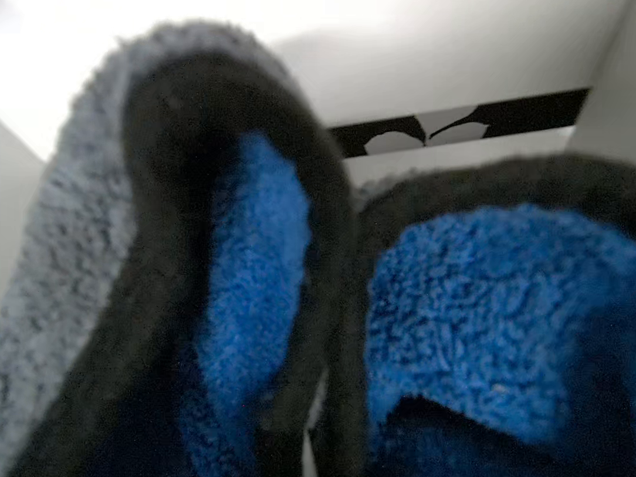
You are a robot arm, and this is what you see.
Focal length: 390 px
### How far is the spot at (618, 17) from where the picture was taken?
Approx. 8 cm.

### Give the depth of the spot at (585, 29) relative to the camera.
Approx. 8 cm.

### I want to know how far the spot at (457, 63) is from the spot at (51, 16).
Approx. 9 cm.

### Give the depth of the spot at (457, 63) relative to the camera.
Approx. 9 cm.

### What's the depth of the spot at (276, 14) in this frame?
Approx. 9 cm.

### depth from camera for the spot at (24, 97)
Approx. 11 cm.

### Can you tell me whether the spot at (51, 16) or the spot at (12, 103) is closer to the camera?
The spot at (51, 16).

